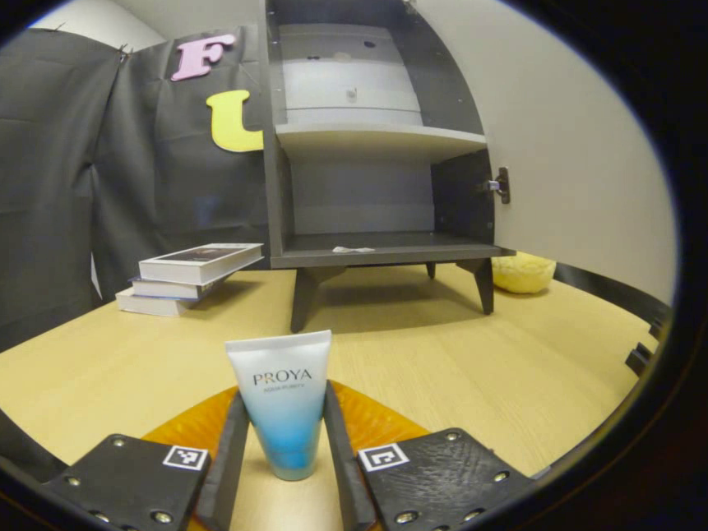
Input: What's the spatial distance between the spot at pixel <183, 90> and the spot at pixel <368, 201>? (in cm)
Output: 93.5 cm
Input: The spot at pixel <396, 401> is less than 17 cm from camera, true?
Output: No
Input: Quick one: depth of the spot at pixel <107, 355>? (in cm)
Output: 24.9 cm
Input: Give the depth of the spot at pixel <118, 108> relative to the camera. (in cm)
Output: 57.2 cm
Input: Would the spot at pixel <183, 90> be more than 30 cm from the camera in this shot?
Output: Yes
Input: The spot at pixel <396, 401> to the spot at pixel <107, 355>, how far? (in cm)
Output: 42.3 cm
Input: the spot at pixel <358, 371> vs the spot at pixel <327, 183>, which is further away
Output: The spot at pixel <327, 183>
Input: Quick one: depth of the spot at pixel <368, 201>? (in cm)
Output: 63.4 cm
